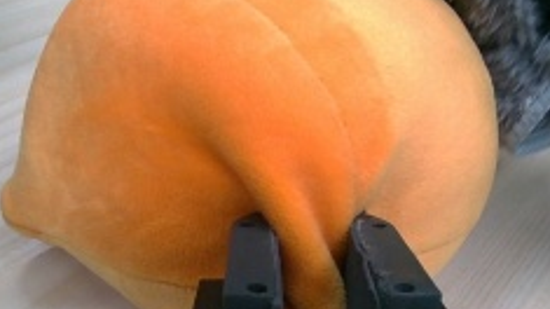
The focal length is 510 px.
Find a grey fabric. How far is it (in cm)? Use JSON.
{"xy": [506, 29], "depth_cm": 14.6}
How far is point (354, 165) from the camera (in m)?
0.09
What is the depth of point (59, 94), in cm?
10.6
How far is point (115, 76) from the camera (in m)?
0.09
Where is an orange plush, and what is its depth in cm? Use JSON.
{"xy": [237, 99], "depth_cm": 8.7}
